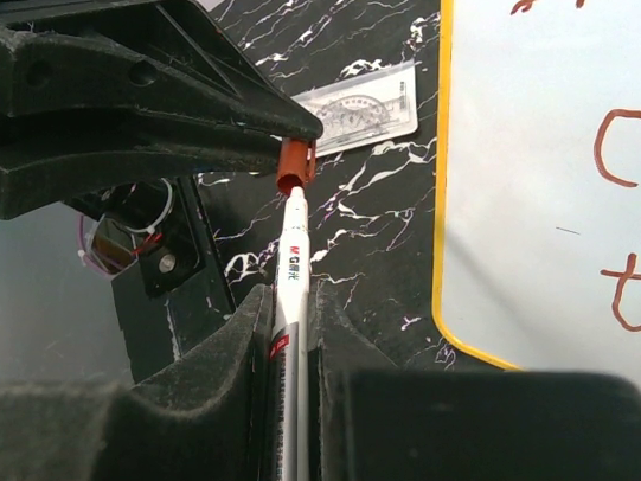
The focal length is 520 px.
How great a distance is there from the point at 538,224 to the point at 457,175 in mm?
47

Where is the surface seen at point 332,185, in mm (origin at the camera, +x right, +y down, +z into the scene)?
(11, -50, 462)

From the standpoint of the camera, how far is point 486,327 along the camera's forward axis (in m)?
0.308

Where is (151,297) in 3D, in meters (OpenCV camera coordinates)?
(-0.168, 0.057, 0.508)

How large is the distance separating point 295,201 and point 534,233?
5.57 inches

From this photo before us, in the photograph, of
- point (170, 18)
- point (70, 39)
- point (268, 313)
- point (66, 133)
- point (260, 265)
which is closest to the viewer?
point (268, 313)

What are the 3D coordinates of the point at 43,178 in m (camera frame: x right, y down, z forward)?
(-0.086, -0.019, 0.159)

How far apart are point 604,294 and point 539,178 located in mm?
66

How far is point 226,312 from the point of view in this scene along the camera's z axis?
462 mm

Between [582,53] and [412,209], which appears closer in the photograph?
[582,53]

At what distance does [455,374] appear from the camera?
3.4 cm

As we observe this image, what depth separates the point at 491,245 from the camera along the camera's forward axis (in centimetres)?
27.8

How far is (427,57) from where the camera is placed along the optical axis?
47.2 centimetres

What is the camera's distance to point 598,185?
227 millimetres

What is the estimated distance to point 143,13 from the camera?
0.182 meters

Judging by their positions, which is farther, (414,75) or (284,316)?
(414,75)

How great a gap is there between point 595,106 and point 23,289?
0.634 metres

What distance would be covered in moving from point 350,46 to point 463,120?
0.999 ft

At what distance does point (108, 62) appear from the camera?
0.494 feet

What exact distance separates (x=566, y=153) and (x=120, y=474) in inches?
9.38

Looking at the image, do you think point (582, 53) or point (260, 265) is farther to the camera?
point (260, 265)

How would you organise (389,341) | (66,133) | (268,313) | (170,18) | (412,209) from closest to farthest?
(268,313), (66,133), (170,18), (389,341), (412,209)

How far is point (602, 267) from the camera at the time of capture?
0.244 metres
